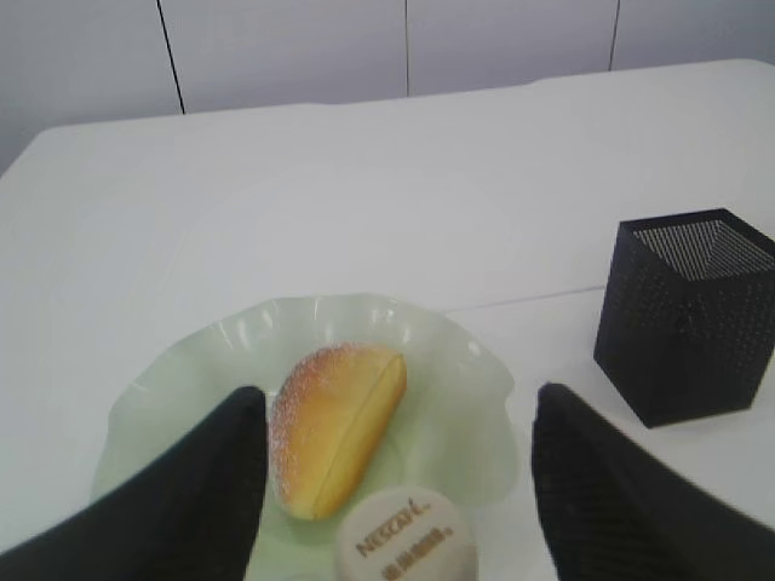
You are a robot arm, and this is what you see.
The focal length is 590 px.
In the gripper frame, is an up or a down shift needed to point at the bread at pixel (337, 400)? To aim directly at the bread at pixel (337, 400), the end effector must shift, in its own frame, down.
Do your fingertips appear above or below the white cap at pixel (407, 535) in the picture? The fingertips appear above the white cap at pixel (407, 535) in the picture.
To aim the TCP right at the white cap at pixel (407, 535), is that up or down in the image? It has to go down to point at the white cap at pixel (407, 535).
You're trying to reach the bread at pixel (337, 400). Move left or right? left
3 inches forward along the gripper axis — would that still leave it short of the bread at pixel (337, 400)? yes
